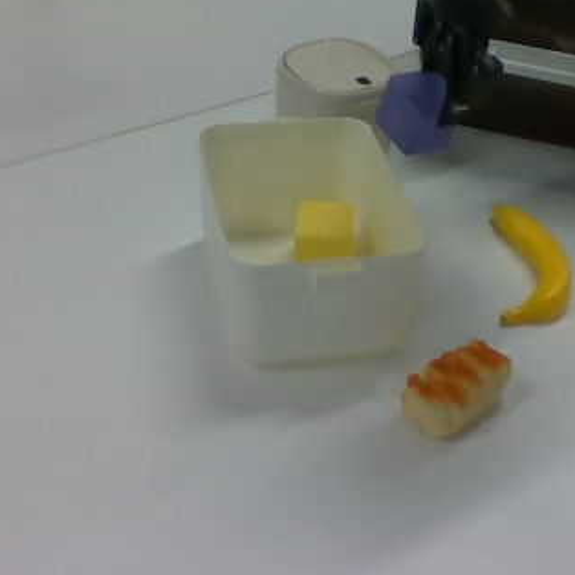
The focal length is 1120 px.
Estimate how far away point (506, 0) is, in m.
1.04
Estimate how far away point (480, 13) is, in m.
1.04
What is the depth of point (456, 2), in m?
1.03
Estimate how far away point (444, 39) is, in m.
1.10
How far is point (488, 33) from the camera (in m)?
1.06
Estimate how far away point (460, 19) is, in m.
1.04
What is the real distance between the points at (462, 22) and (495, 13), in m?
0.03
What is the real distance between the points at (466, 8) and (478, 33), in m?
0.03
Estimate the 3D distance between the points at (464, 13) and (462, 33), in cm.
3.6
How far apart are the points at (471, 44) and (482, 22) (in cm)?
2.5
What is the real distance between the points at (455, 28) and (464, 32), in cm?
1.7
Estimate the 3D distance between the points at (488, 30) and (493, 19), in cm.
1.2
